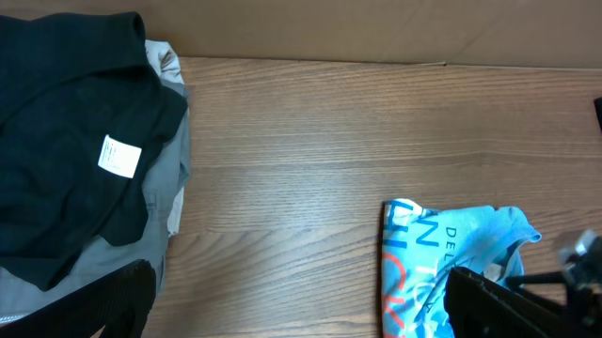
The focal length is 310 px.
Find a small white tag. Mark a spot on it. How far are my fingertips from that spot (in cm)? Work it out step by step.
Where the fingertips would meet: pixel (298, 277), depth ≈ 9.5 cm
Small white tag: pixel (119, 154), depth ≈ 24.6 cm
Ahead = object depth - fingertip depth = 24.6 - 9.5 = 15.1 cm
Right of the fingertips ≈ -14.7 cm
Down from the fingertips ≈ -4.6 cm
Total distance = sqrt(ahead^2 + right^2 + down^2) = sqrt(15.1^2 + (-14.7)^2 + (-4.6)^2) = 21.6 cm
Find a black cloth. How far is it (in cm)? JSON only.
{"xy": [85, 93], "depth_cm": 25.4}
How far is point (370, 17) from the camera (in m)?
0.390
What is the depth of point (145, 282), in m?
0.091
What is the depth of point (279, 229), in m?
0.416
